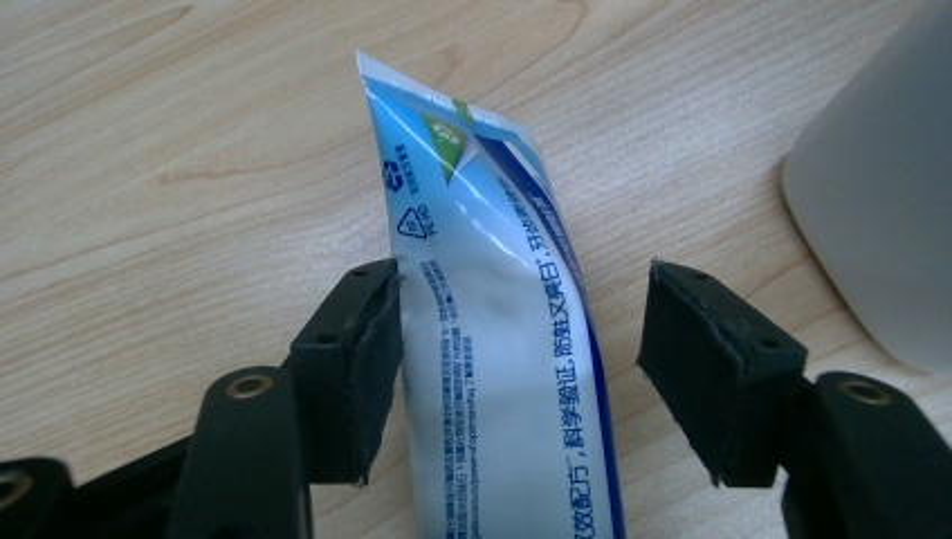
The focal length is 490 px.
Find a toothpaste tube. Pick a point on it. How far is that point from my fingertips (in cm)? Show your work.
Where the fingertips would meet: at (517, 302), depth ≈ 11.4 cm
Toothpaste tube: at (504, 376), depth ≈ 9.4 cm
Forward = object depth − fingertip depth = 9.4 − 11.4 = -2.0 cm
Right of the fingertips ≈ -0.4 cm
Down from the fingertips ≈ 1.3 cm
Distance = √(forward² + right² + down²) = √((-2.0)² + (-0.4)² + 1.3²) = 2.4 cm
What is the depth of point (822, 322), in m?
0.12
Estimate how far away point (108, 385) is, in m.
0.14
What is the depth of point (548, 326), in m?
0.09
